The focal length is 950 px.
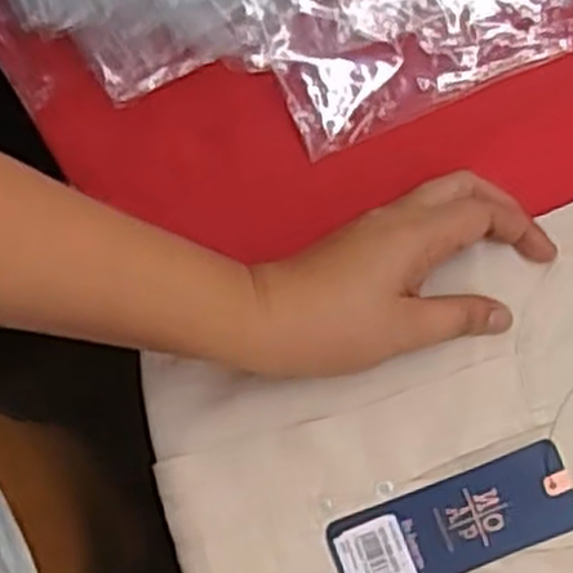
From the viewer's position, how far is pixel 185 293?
1.375ft

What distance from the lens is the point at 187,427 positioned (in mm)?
485

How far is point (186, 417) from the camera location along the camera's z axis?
1.599ft

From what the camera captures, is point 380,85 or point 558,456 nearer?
point 558,456

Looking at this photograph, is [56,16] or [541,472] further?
[56,16]

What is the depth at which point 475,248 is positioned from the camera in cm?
47.9

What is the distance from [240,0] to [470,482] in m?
0.299

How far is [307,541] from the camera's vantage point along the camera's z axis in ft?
1.506

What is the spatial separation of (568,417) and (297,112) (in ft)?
0.742

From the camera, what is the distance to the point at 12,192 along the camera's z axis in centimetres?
39.6

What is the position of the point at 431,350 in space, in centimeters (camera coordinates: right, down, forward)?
(7.4, 3.3, 47.8)

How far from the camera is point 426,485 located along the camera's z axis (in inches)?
18.06

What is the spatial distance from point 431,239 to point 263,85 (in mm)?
158

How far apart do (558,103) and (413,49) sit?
0.087 metres

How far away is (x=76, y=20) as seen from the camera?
567 mm

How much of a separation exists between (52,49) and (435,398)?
0.297m

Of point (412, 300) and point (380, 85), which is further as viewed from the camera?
point (380, 85)

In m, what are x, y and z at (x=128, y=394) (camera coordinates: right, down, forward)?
(-0.136, 0.096, 0.856)

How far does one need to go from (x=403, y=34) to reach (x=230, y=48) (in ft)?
0.323

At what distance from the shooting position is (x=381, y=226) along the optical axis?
0.447 m

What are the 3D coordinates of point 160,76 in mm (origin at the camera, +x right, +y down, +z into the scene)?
(-70, -119, 569)
